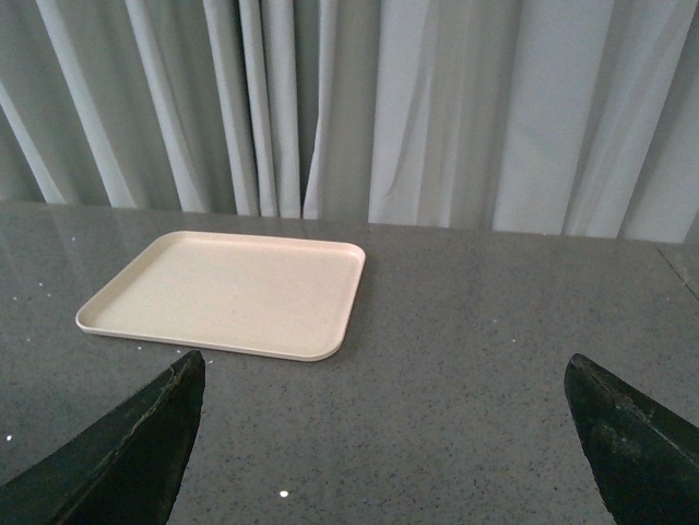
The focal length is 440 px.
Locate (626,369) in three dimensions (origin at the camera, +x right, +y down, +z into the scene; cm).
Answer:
(26.9, 9.9, 42.0)

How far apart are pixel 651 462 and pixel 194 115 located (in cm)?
70.6

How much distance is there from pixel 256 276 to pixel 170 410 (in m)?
0.493

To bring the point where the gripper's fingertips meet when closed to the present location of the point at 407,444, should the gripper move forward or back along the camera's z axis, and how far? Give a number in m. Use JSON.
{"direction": "forward", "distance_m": 0.254}

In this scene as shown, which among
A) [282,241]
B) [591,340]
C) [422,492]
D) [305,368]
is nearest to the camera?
[422,492]

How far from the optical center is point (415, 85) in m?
0.533

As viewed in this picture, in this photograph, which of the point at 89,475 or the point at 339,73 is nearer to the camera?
the point at 89,475

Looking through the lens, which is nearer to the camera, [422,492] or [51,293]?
[422,492]

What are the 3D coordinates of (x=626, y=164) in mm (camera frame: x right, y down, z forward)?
(353, -132, 551)

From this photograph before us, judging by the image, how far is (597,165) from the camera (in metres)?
0.560

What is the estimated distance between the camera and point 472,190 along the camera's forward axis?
25.52 inches

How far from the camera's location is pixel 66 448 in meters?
0.068

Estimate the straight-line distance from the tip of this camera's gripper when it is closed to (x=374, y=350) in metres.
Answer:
0.352

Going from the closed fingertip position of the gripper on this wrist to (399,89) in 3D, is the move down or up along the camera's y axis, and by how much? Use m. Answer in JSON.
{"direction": "up", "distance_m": 0.245}

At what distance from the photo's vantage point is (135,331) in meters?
0.472

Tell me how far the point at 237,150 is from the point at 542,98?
0.423 metres

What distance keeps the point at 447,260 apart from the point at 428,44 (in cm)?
27.1

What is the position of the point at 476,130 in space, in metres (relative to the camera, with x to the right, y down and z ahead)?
(0.174, -0.188, 0.596)

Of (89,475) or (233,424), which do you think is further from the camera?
(233,424)

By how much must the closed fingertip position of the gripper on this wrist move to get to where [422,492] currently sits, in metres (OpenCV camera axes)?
(0.045, 0.144, 0.219)

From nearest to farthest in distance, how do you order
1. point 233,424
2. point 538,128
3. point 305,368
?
point 233,424
point 305,368
point 538,128

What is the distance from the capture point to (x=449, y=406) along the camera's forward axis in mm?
386

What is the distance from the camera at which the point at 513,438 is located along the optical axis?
1.175ft

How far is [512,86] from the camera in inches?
21.42

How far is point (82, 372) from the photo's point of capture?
426 mm

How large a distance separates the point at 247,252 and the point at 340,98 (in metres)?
0.248

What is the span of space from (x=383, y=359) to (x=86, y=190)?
664 mm
